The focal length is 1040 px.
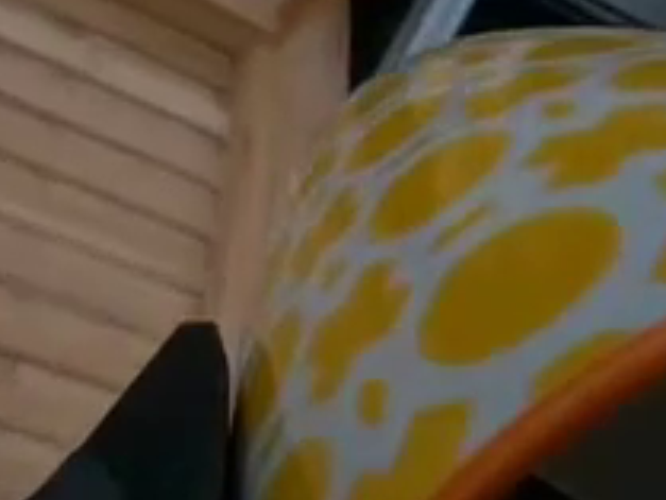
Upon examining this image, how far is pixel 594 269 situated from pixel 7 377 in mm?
344

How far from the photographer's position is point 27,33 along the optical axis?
442 mm

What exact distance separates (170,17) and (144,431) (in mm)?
440

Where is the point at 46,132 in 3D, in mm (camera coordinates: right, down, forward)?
(-124, -51, 431)

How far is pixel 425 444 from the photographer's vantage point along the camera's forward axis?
2.60 inches

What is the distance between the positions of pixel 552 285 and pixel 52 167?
382 millimetres

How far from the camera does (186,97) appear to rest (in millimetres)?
490

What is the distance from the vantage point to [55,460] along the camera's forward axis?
38.2 centimetres

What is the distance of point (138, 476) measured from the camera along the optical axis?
0.07 meters

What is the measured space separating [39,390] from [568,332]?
0.35m

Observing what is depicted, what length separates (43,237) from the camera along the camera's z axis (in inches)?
16.25

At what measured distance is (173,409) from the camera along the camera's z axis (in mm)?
82

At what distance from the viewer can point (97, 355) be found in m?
0.41

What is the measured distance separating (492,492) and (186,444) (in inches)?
0.95

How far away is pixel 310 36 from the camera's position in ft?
1.71

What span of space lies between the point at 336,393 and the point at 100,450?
0.059 ft

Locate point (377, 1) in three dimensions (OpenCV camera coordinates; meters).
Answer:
(0.021, -0.125, 0.523)

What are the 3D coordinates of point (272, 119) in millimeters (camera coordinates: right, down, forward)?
(-31, -64, 503)
